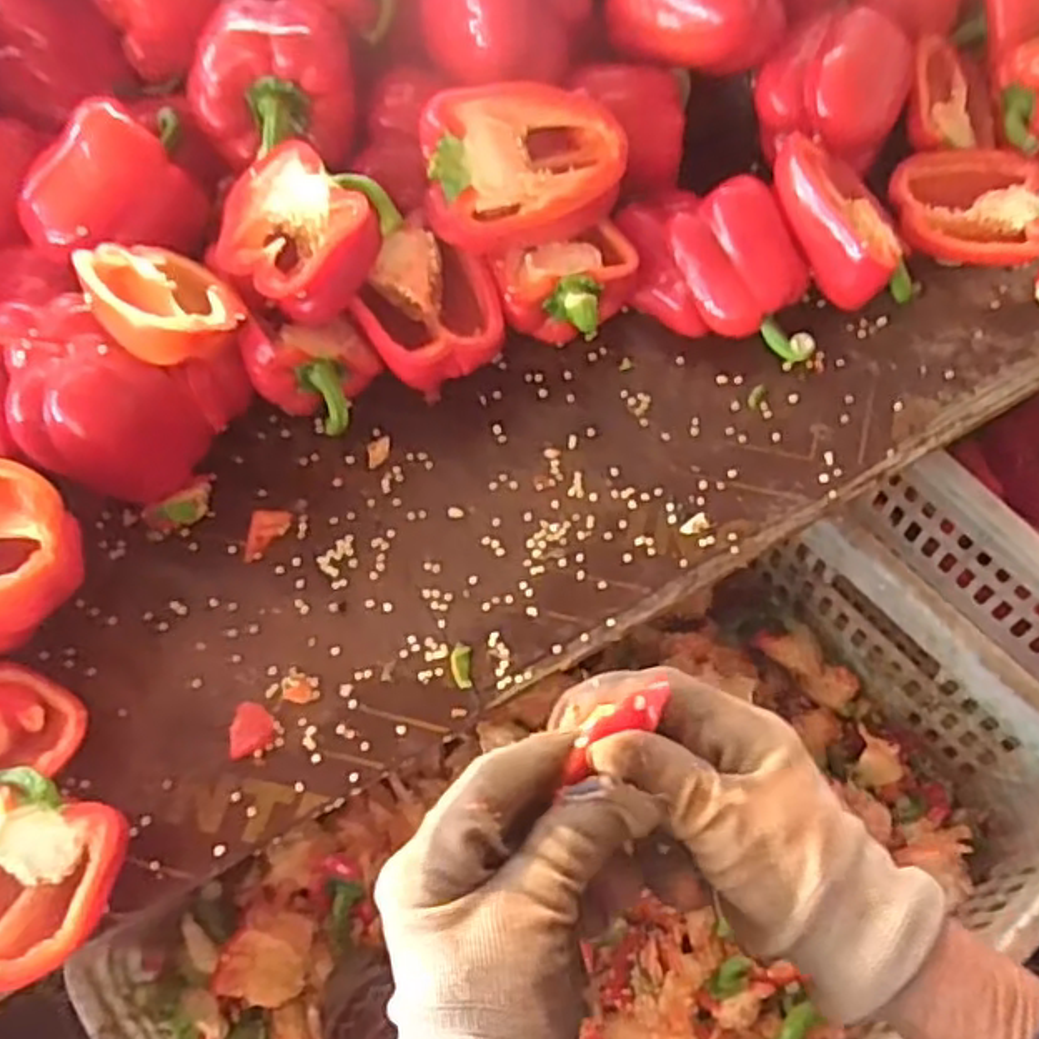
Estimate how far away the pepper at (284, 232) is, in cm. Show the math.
Opposite edges: (234, 184), (359, 289)
Physical size ≈ 8.9 cm
Size in the image = √((359 - 234)² + (289 - 184)²) = 163 px
Focal length ≈ 940 px
Depth = focal length · physical size / size in the image = 940 · 8.9 / 163 = 51.3 cm
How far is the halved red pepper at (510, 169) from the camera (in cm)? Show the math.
Opposite edges: (422, 153), (627, 153)
Physical size ≈ 11.5 cm
Size in the image = 627 - 422 = 205 px
Depth = focal length · physical size / size in the image = 940 · 11.5 / 205 = 52.7 cm
